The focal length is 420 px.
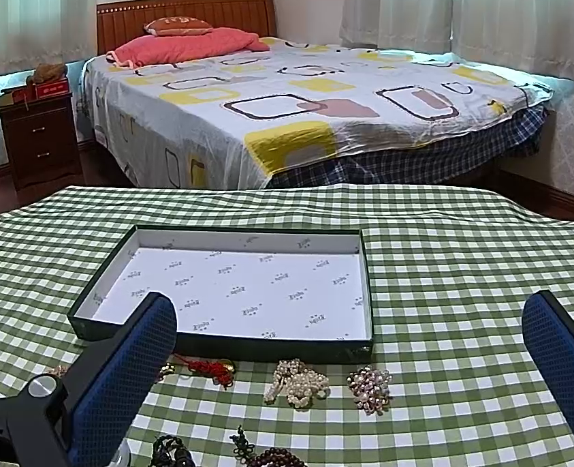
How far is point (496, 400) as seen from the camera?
1.100 feet

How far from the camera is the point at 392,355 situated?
1.331 ft

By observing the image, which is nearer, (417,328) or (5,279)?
(417,328)

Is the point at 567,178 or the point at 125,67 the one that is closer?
the point at 567,178

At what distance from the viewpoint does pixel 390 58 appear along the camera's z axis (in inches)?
75.86

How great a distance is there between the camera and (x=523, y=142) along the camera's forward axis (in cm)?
157.1

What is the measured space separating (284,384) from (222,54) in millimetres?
2263

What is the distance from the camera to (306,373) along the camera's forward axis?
380 millimetres

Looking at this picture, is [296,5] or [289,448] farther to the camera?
[296,5]

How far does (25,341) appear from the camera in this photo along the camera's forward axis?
423mm

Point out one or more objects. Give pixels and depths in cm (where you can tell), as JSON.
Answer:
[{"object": "dark cord knot", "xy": [171, 460]}, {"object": "dark open box", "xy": [359, 285]}, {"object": "round table", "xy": [485, 285], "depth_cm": 48.9}]

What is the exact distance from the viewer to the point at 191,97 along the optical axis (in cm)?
118.3

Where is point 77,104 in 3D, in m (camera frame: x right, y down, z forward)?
(-1.354, -0.754, 2.334)

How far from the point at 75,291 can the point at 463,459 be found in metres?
0.488

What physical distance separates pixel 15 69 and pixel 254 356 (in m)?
2.494

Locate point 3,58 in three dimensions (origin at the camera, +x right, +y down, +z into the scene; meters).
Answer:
(-1.737, -0.935, 1.913)

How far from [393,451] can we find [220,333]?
0.222 m

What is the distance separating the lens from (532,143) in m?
1.584
